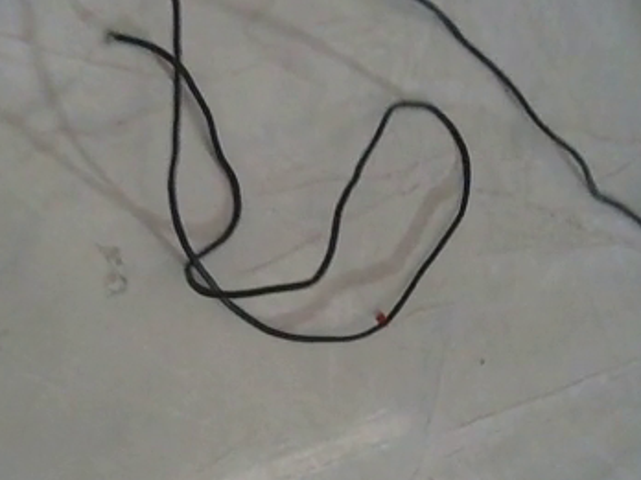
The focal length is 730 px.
[INFO] the surface at <363, 247> camera depth: 20 centimetres
[INFO] depth reading for the surface at <560, 374>: 24 centimetres
[INFO] larger camera distance the surface at <48, 221> or the surface at <382, 387>: the surface at <382, 387>
